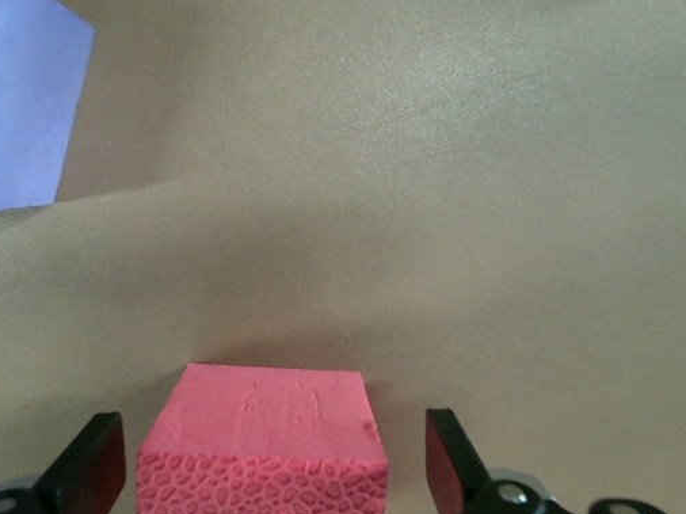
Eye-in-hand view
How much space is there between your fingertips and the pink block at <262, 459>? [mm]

43 millimetres

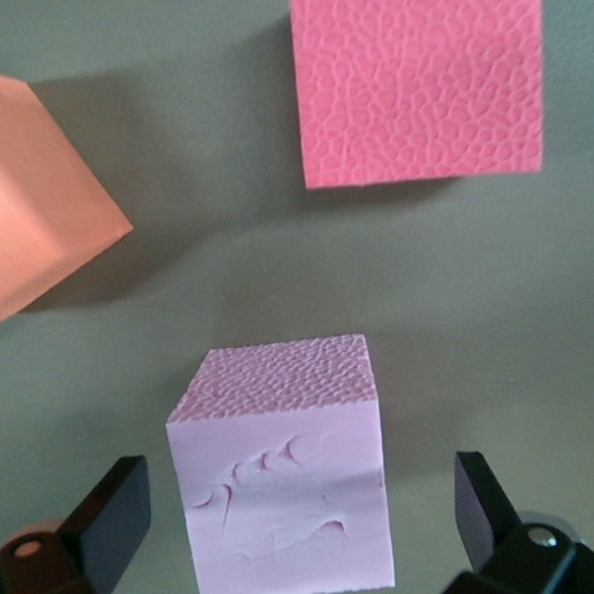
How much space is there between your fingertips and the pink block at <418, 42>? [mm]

125 millimetres

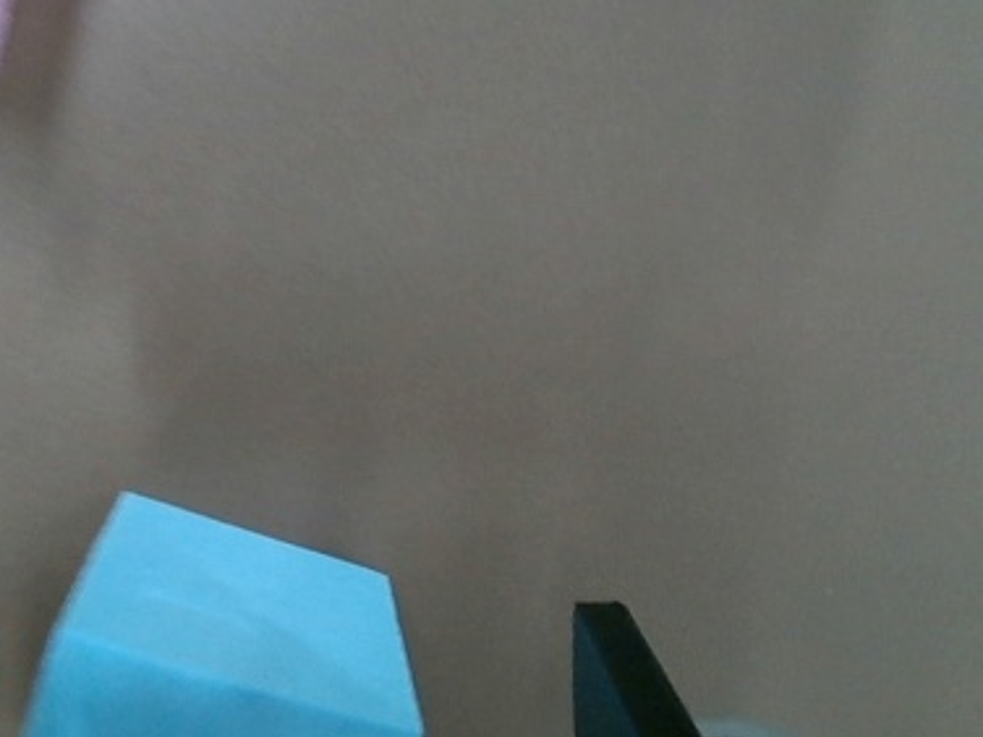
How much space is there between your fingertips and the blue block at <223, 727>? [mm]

17 millimetres

